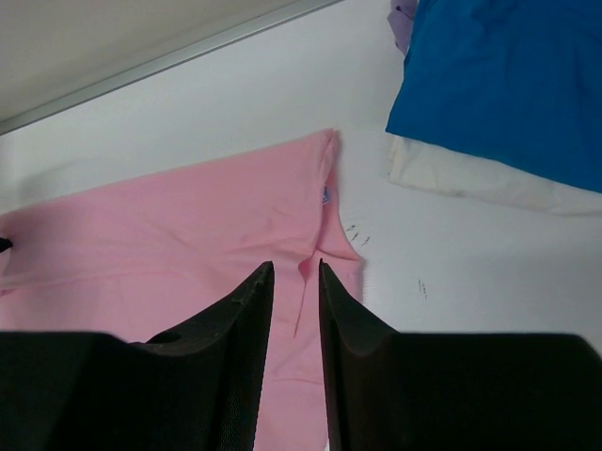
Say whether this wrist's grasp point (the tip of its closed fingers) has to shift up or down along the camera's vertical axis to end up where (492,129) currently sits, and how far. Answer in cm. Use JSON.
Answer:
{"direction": "up", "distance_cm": 9.1}

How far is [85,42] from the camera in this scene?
51.7 cm

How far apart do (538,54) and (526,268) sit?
0.626 ft

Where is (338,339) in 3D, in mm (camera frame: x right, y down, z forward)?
(6, 25, 78)

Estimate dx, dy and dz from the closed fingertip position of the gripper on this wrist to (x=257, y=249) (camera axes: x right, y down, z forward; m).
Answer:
(-0.057, 0.013, 0.299)

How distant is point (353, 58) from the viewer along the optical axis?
0.443 metres

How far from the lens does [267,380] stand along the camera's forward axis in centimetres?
42.1

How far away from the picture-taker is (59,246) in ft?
1.842

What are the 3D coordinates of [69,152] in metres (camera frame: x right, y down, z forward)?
(-0.384, -0.113, 0.585)

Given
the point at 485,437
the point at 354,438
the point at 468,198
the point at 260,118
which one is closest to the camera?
the point at 485,437

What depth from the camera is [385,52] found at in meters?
0.431

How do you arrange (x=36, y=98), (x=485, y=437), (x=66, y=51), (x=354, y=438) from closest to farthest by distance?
(x=485, y=437), (x=354, y=438), (x=66, y=51), (x=36, y=98)

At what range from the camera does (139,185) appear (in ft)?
1.723

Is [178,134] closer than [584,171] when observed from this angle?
No

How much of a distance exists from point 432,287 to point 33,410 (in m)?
0.380

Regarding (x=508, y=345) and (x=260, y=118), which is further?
(x=260, y=118)

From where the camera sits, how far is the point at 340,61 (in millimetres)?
448

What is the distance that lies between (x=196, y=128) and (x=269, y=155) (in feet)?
0.407

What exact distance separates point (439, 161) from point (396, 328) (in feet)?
0.572

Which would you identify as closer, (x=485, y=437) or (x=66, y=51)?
(x=485, y=437)

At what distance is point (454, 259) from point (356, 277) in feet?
0.337

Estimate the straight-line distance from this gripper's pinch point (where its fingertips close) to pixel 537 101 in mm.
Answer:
235

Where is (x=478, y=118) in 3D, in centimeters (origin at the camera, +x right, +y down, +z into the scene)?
(13.1, -8.1, 28.4)

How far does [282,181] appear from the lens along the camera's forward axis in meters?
0.450

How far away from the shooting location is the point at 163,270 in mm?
491

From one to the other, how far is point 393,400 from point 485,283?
0.364m

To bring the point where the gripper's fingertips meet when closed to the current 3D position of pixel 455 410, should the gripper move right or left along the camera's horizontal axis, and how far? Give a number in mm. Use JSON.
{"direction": "right", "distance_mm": 18}
